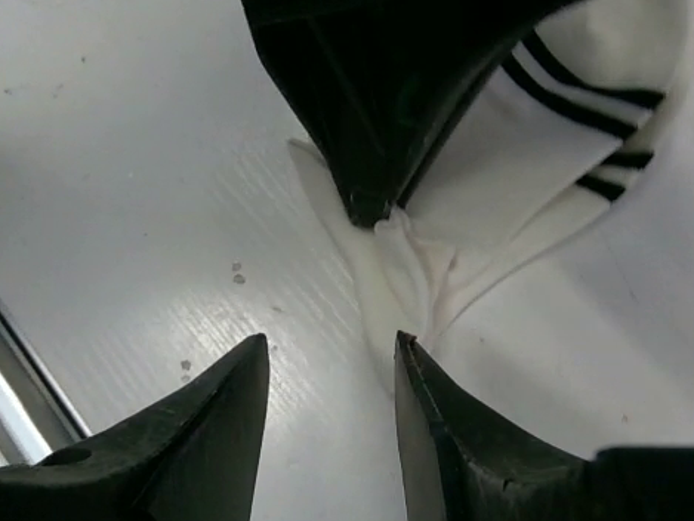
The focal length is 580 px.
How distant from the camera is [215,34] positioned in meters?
0.249

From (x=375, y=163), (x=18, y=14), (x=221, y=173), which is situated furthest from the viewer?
(x=18, y=14)

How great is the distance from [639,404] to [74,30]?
27.6 centimetres

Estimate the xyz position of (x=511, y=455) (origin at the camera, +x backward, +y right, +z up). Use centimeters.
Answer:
(-7.5, 2.1, -2.5)

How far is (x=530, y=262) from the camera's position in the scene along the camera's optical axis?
21.4 centimetres

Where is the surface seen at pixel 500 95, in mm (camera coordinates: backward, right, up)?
(-226, 60, 64)

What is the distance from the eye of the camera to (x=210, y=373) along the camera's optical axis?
0.384 feet

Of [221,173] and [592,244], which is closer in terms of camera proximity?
[592,244]

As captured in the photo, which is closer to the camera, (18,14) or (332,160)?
(332,160)

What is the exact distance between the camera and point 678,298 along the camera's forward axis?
0.671 feet

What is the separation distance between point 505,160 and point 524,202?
0.018m

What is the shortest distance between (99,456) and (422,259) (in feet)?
0.520

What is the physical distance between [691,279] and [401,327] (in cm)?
10.5

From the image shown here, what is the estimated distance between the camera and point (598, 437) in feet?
0.656

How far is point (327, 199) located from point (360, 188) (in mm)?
32

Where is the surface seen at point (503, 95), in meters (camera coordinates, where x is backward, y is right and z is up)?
(-0.226, 0.061, 0.064)

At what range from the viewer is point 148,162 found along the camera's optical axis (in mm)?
242

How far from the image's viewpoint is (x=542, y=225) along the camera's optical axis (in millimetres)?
215

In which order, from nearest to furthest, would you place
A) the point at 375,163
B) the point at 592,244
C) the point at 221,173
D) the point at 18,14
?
the point at 375,163 → the point at 592,244 → the point at 221,173 → the point at 18,14

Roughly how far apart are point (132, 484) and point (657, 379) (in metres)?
0.192

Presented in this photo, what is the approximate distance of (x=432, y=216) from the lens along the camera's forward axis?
222 millimetres

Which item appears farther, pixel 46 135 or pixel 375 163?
pixel 46 135

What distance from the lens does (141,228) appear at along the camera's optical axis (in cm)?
23.8
